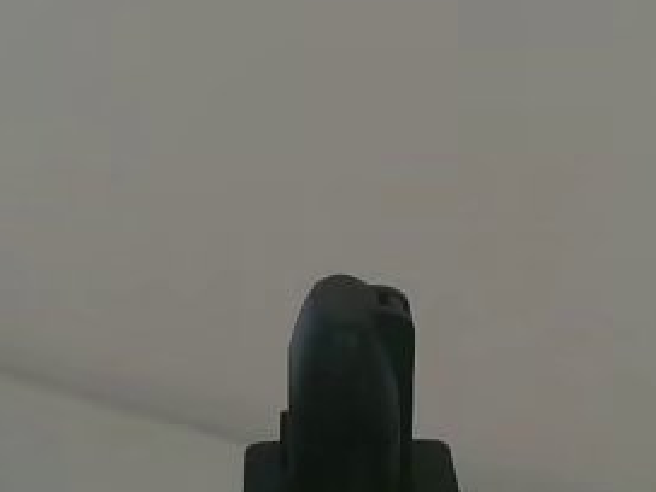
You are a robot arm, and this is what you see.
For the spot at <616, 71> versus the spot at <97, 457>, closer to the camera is the spot at <616, 71>.
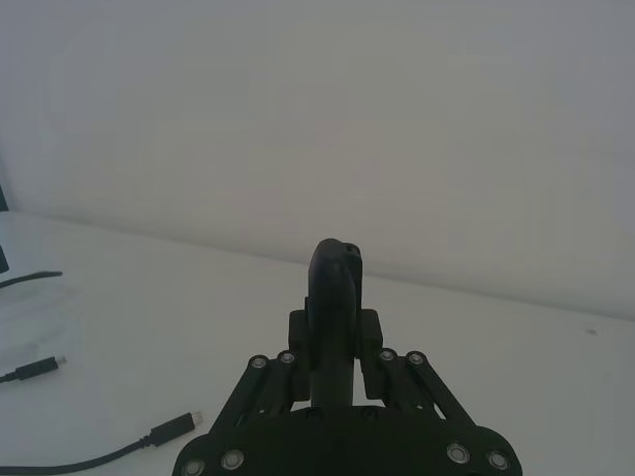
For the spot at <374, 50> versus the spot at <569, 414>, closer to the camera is the spot at <569, 414>.
